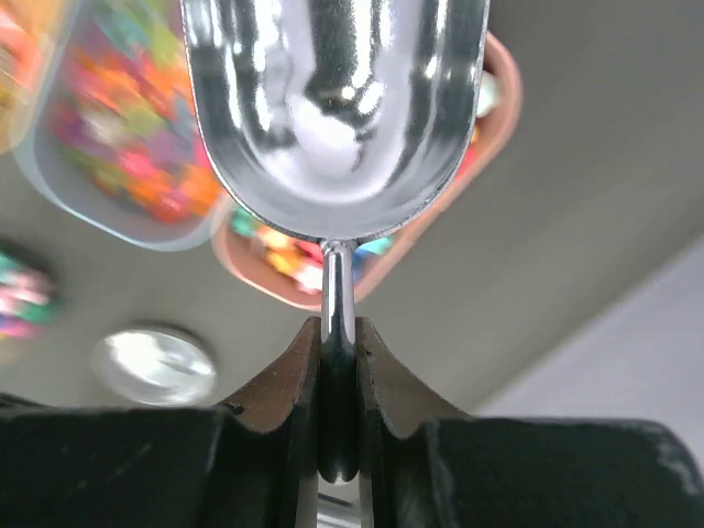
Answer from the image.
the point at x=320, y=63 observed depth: 10 cm
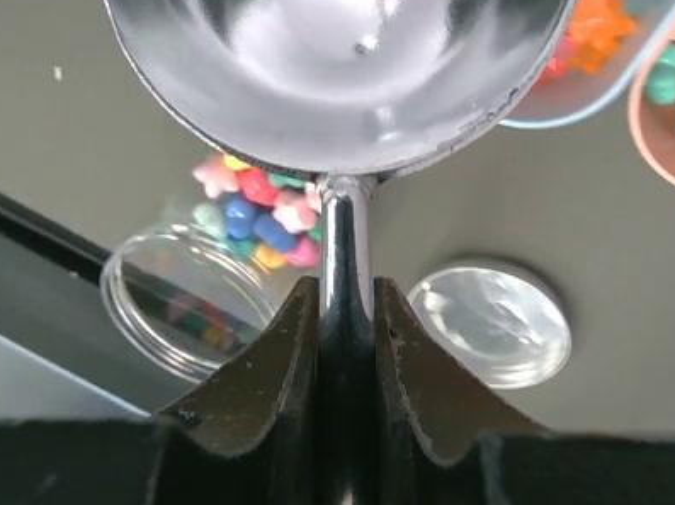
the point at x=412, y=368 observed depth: 9 cm
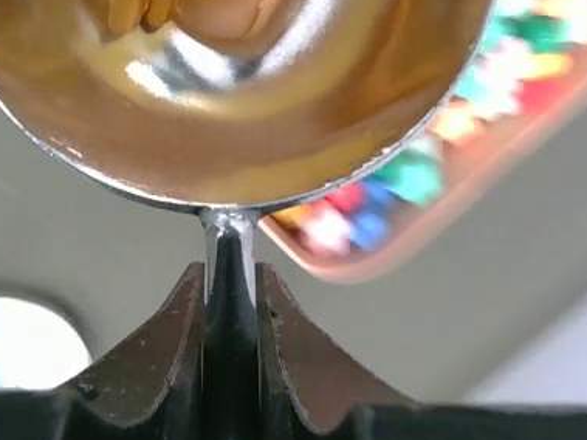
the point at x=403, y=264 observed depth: 35 cm
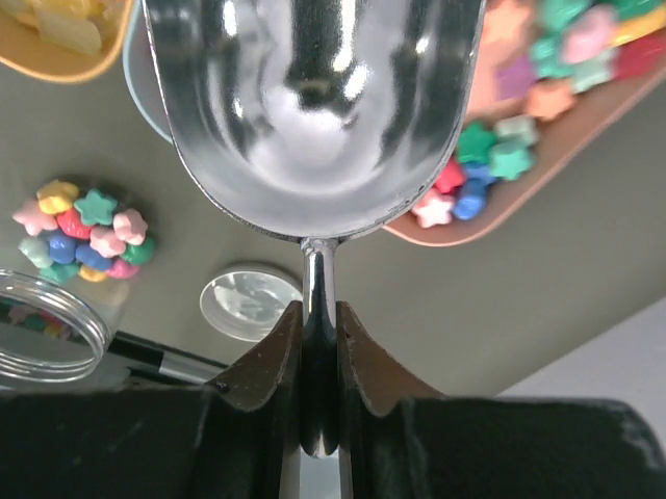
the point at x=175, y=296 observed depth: 34 cm
